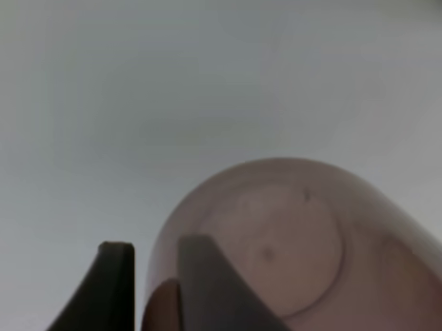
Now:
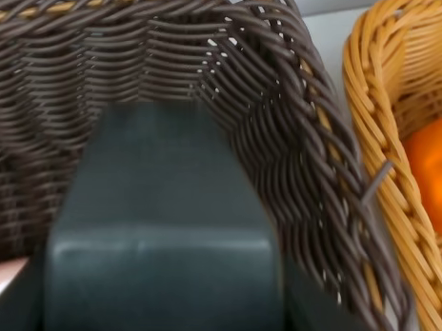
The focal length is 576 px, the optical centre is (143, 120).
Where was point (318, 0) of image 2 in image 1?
out of view
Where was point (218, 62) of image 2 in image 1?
out of view
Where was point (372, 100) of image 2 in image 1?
out of view
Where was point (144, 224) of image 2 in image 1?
moved
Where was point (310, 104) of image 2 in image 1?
out of view
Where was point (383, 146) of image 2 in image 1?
out of view
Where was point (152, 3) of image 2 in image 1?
out of view
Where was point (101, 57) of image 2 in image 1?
out of view
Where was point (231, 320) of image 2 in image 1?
moved
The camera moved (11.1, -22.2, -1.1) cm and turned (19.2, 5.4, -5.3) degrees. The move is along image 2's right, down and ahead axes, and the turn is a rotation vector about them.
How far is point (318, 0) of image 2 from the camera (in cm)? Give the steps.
In image 1: out of view, so can't triangulate
Depth ≈ 29.3 cm
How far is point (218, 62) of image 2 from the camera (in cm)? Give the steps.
In image 1: out of view, so can't triangulate
Depth ≈ 22.4 cm
